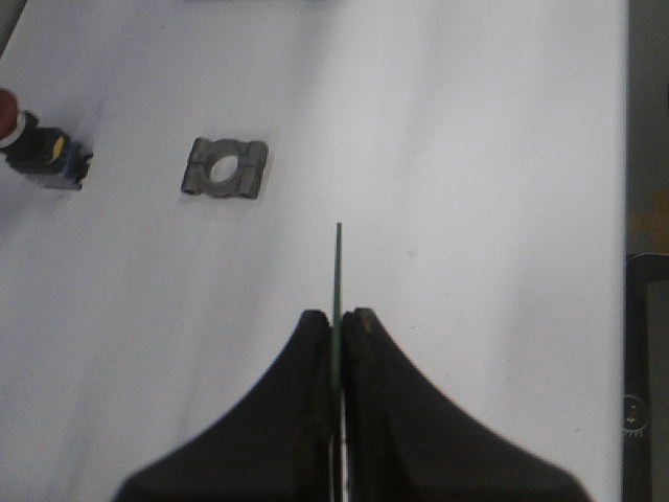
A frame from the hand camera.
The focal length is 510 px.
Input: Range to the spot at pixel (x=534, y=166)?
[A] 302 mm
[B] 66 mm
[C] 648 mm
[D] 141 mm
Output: A
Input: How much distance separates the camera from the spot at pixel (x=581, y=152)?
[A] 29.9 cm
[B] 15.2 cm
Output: A
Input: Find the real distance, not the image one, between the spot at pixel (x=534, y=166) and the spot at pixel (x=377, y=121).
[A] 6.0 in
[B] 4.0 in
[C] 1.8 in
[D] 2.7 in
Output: B
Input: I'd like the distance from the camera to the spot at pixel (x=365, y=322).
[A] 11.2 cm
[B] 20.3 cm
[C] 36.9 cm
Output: A
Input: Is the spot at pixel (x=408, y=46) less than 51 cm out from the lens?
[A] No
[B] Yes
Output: B
